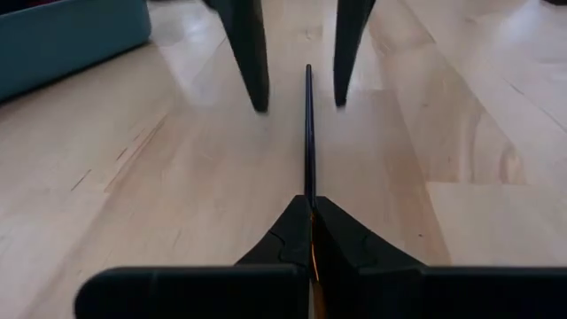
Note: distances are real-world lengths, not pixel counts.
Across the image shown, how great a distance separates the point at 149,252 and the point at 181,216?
1.9 cm

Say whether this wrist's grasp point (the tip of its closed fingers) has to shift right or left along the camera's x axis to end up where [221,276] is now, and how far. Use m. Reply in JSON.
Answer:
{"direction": "left", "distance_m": 0.018}

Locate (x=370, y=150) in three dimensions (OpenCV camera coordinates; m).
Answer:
(0.044, -0.006, 0.148)

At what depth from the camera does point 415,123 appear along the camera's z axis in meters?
0.161

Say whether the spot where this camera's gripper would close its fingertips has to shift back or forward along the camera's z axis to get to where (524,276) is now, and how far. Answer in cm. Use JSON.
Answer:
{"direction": "back", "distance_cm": 7.5}

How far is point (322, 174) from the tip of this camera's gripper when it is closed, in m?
0.033

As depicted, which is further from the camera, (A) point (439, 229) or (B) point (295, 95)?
(B) point (295, 95)

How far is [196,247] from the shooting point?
0.114m

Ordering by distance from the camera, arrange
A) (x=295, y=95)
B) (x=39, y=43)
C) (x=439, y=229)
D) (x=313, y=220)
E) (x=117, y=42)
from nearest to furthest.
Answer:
(x=313, y=220), (x=439, y=229), (x=295, y=95), (x=39, y=43), (x=117, y=42)

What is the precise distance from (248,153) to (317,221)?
76 millimetres

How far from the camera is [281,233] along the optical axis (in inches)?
2.94

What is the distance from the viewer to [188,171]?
5.74 inches

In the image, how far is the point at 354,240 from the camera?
7.0 cm

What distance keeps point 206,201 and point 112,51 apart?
0.226 m

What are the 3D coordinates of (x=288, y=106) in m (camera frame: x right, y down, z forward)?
(0.002, -0.035, 0.184)

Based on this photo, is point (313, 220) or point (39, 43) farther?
point (39, 43)

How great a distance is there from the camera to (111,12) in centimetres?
24.9

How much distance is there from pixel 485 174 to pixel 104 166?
7.60 inches

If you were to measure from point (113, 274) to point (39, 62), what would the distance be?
270 mm

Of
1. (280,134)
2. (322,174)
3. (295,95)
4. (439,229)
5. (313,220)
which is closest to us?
(313,220)

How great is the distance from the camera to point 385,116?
16.7cm

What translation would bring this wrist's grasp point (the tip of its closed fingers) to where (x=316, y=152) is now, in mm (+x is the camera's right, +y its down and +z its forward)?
(6, -24, 40)

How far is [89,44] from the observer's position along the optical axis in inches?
9.74

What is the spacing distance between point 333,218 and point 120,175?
0.118 meters

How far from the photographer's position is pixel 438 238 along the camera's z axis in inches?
4.38

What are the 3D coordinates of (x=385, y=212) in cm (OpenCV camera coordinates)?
(4.3, 2.1, 12.2)

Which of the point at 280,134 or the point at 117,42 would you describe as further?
the point at 117,42
